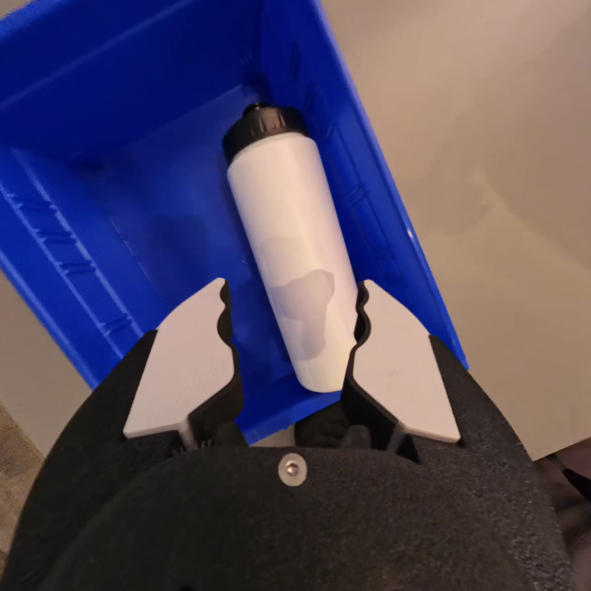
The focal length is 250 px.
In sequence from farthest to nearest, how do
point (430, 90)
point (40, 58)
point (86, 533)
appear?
point (430, 90) → point (40, 58) → point (86, 533)

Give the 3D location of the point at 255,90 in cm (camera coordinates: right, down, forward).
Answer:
(-3.5, -17.9, 21.6)

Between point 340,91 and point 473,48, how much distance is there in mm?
192

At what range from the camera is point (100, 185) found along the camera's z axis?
0.22 m

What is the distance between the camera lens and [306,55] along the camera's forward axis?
0.15 m

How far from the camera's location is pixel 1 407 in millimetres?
1001

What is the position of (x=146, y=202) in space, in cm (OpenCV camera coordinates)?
(-13.6, -8.5, 22.6)

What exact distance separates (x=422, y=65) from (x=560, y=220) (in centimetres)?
20.5

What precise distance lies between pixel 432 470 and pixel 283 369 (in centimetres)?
21.8

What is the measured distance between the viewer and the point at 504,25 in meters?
0.22

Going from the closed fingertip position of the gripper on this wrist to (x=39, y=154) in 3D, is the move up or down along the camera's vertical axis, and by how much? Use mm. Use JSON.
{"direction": "up", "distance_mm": 95}

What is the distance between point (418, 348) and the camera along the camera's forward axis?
0.08m

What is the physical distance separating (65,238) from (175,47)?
147 mm

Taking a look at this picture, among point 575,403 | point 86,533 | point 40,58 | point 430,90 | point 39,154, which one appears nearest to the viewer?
point 86,533

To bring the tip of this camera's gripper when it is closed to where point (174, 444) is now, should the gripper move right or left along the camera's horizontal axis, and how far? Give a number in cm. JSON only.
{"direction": "left", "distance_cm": 2.8}

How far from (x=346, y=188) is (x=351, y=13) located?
6.46 inches

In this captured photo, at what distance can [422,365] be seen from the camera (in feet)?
0.26

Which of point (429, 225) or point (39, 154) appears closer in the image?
point (39, 154)

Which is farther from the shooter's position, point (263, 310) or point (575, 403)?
point (575, 403)

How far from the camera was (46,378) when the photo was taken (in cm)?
25.1

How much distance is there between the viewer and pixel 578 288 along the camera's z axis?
267 millimetres

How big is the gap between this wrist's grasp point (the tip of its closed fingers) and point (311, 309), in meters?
0.05

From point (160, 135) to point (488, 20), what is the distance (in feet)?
1.00

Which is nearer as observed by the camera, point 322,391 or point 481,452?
point 481,452

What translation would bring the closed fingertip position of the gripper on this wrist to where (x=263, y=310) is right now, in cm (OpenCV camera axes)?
(-3.1, 2.3, 10.6)

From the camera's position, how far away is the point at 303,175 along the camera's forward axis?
169mm

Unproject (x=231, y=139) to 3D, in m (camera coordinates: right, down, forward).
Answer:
(-0.044, -0.109, 0.173)
